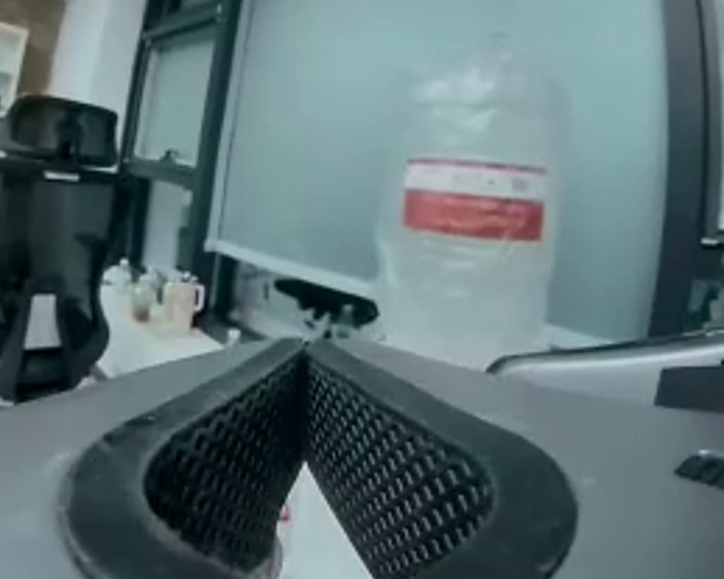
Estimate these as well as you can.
**Estimate depth: point (208, 328).**
1.86 metres.

**Kindly provide the distance between point (1, 54) and point (409, 132).**
3.16 metres.

**Depth to point (143, 320), please.**
1.81 metres.

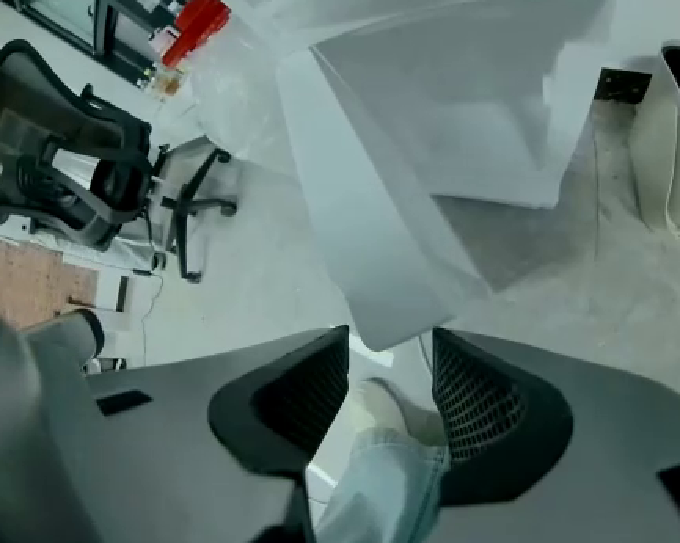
**Estimate depth: point (211, 154).**
1.09 metres.

**Kindly provide the distance between point (198, 190) and point (592, 308).**
1.77 metres.

**Depth to point (594, 68), please.**
0.08 metres.

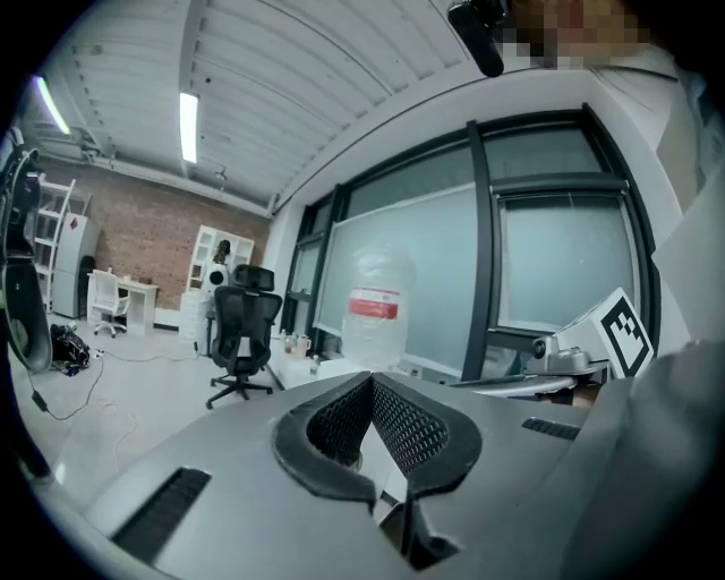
**Estimate depth: point (420, 334).**
1.07 metres.

**Kindly provide the distance between point (333, 301) and point (420, 334).**
1.03 metres.

**Depth to point (270, 214), please.**
3.09 metres.

